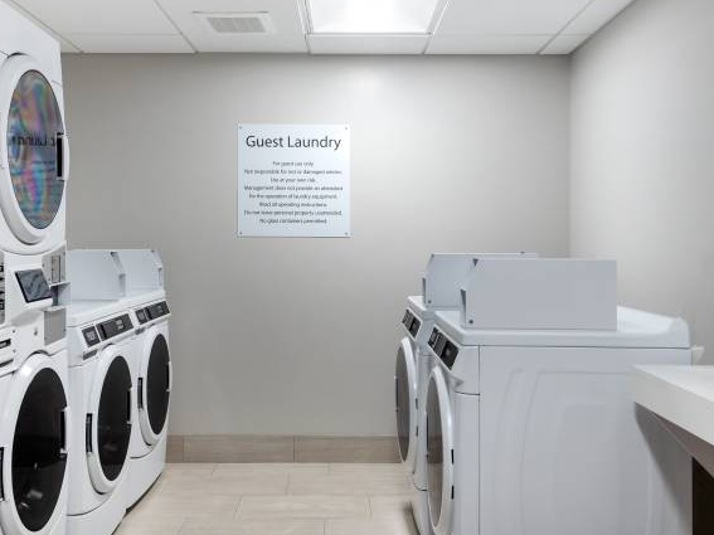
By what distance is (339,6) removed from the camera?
356 centimetres

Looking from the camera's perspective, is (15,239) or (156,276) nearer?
(15,239)

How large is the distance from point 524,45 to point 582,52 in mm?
315

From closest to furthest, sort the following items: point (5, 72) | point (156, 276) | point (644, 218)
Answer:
point (5, 72), point (644, 218), point (156, 276)

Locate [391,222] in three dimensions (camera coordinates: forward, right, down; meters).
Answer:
(4.28, 0.19, -0.26)

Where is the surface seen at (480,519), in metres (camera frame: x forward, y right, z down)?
(2.22, 0.36, 0.73)

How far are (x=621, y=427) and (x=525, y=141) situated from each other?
2.40m

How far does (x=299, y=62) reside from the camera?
4213mm

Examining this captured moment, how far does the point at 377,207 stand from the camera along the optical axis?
4.28 meters

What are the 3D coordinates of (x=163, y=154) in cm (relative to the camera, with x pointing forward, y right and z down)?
(424, -110, -64)

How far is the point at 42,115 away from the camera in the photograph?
235 cm

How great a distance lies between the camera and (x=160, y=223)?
14.0 feet

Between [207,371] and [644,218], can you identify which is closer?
[644,218]

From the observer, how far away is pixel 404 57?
424 cm

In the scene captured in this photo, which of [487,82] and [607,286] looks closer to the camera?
[607,286]

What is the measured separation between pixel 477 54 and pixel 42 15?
229cm

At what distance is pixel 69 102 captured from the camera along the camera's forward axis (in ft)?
13.8

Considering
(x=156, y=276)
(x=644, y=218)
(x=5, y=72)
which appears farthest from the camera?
(x=156, y=276)

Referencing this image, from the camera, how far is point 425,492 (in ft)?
9.76

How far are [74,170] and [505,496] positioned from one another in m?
3.11

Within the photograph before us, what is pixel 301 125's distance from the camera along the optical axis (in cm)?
423

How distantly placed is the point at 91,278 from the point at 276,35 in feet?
5.04

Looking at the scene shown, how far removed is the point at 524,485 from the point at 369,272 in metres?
2.19
